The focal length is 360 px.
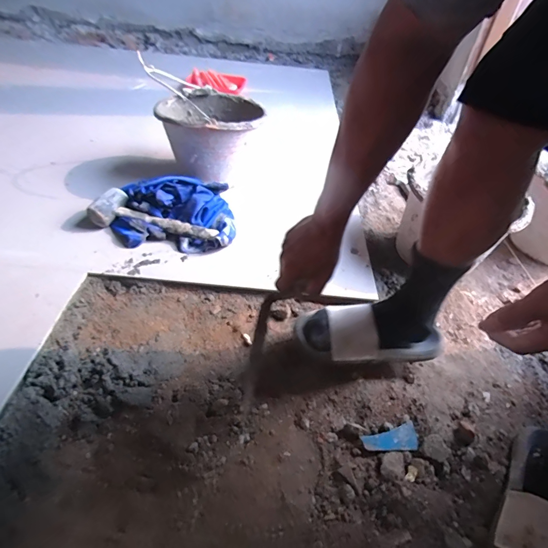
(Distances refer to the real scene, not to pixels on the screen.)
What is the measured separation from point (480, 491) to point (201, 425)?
41.5 cm

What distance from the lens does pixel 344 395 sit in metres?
0.606

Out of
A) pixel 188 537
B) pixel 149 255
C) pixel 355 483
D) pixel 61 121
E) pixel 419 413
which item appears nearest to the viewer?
pixel 188 537

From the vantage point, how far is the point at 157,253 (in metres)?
0.784

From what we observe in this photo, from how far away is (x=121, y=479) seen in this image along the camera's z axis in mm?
490

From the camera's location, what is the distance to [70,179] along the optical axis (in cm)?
96.9

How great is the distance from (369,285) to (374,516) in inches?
17.26

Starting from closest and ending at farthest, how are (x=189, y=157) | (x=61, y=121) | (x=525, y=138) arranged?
(x=525, y=138), (x=189, y=157), (x=61, y=121)

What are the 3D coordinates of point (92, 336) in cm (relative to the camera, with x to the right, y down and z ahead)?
(-32.9, 11.3, 64.6)

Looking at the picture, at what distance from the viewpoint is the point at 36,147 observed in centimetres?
119.7

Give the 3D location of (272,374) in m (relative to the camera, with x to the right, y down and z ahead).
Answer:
(-0.002, 0.174, 0.617)

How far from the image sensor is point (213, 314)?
27.69 inches

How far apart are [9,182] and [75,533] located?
0.872m

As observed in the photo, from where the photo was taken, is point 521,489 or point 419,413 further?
point 419,413

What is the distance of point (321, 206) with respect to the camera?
0.435m

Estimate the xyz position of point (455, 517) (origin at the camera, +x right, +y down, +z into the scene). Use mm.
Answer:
(249, 334, 490)

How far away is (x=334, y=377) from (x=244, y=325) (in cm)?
19.1

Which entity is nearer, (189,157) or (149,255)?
(149,255)

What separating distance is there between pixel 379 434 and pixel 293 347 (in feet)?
0.652

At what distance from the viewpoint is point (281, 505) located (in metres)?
0.480

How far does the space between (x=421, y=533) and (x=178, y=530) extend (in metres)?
0.318

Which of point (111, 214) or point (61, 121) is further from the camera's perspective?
point (61, 121)

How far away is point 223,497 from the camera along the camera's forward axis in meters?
0.479
